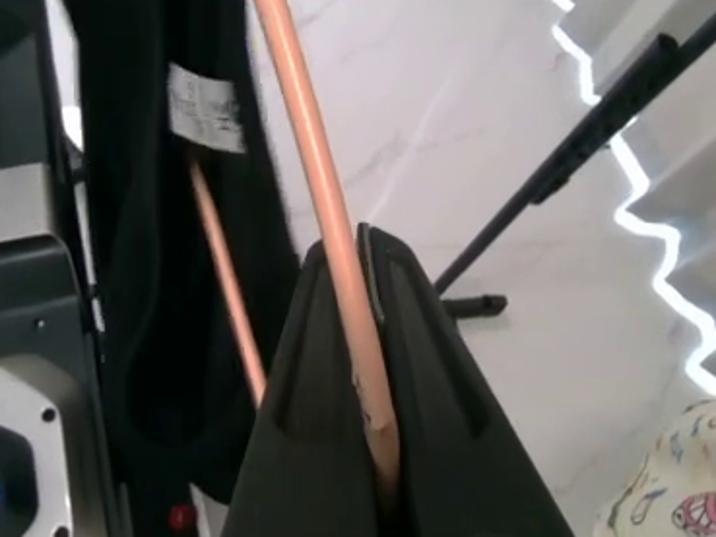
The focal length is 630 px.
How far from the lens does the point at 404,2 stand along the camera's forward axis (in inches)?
65.35

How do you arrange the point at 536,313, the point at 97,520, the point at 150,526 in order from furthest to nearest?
the point at 536,313 → the point at 150,526 → the point at 97,520

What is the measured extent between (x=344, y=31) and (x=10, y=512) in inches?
58.01

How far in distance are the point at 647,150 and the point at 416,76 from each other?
0.56 metres

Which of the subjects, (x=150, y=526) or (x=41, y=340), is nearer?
(x=41, y=340)

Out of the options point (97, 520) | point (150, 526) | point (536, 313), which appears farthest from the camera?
point (536, 313)

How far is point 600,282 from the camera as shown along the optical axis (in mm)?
1435

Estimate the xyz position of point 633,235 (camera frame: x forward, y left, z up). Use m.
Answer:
(1.493, -0.632, 0.078)

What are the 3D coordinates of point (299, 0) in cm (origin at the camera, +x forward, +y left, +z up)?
(158.5, 15.1, 69.1)

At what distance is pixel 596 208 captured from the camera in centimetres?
151.4

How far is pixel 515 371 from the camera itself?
51.68 inches

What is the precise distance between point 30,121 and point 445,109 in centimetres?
127.6

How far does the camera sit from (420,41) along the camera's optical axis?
1.62m

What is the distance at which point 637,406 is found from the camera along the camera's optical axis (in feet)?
4.36

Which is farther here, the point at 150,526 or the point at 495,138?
the point at 495,138

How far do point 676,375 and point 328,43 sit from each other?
1097mm

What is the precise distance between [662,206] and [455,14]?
724mm

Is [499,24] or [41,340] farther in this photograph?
[499,24]

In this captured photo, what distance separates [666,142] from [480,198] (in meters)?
0.42

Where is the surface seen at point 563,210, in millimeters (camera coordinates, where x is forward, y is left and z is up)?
(1497, -476, 138)

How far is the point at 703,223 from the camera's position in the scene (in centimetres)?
136.7

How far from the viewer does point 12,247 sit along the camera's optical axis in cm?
34.3

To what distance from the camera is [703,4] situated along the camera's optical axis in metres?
1.26
